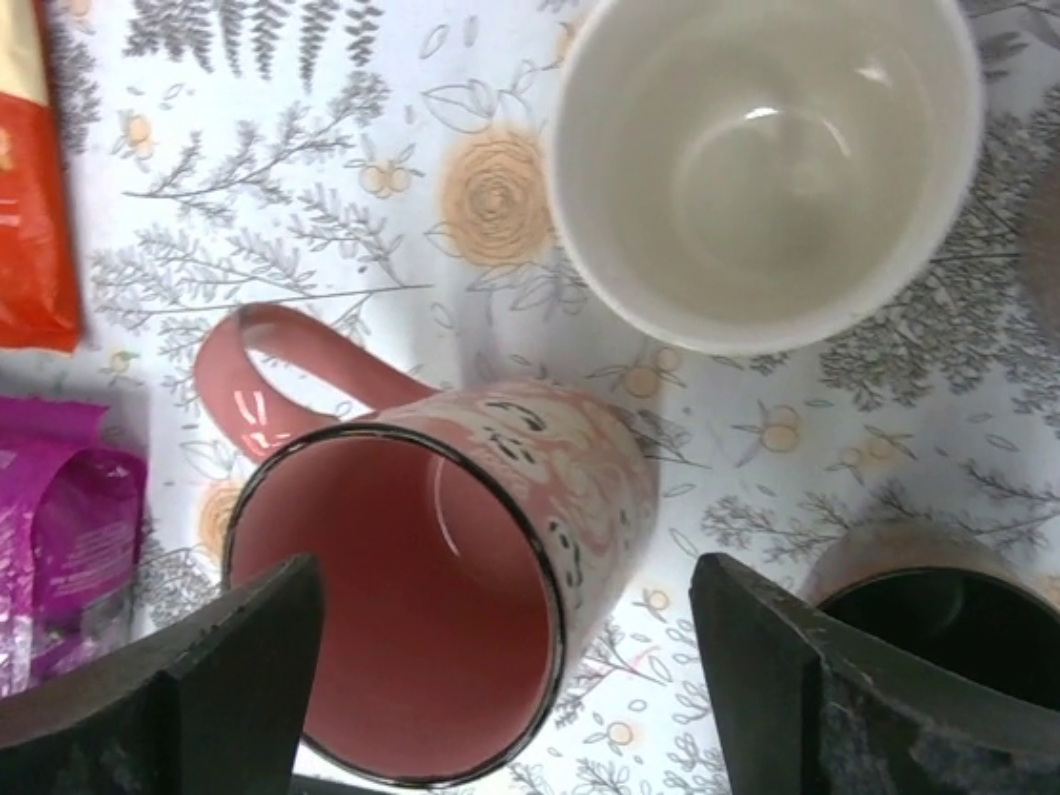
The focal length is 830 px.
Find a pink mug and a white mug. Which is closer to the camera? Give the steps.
Pink mug: pixel (458, 572), depth: about 29.0 cm
White mug: pixel (765, 163), depth: about 24.5 cm
Comparison: 24.5 < 29.0
Answer: white mug
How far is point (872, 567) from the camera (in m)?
0.190
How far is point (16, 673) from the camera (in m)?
0.315
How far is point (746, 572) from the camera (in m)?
0.129
